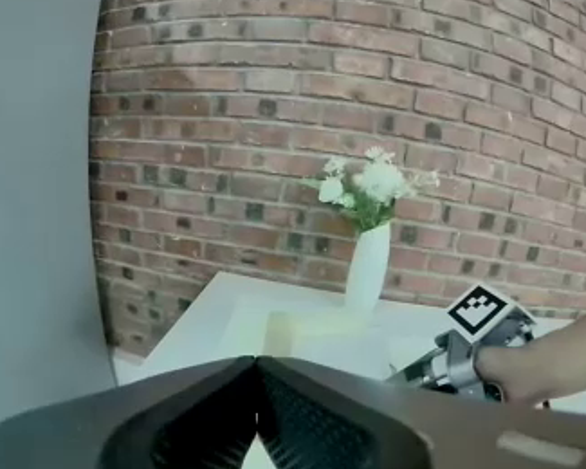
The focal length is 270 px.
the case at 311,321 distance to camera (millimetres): 530
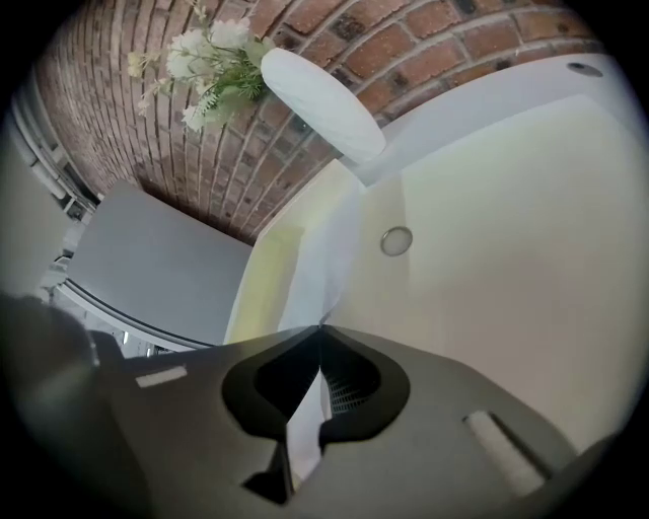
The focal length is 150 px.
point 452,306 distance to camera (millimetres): 75
